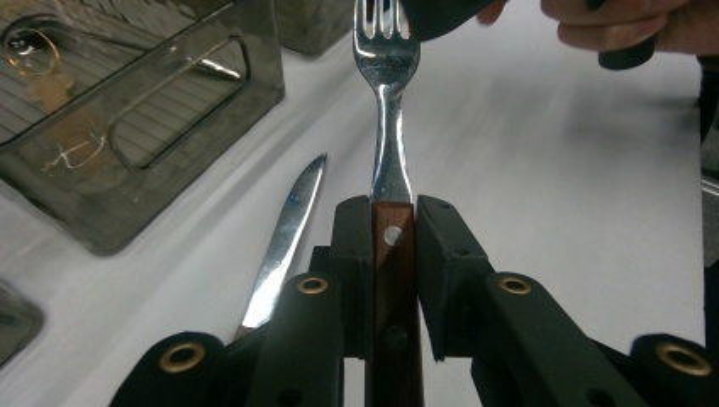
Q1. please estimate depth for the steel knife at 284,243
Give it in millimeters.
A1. I'd estimate 188 millimeters.

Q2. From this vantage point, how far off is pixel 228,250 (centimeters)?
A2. Roughly 18.5 centimeters.

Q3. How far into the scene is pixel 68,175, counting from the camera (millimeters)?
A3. I'd say 141 millimeters.

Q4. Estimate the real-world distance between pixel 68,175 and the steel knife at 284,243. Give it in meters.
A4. About 0.093 meters apart.

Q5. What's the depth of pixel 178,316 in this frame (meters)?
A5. 0.166 meters.

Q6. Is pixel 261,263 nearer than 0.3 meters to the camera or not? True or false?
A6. true

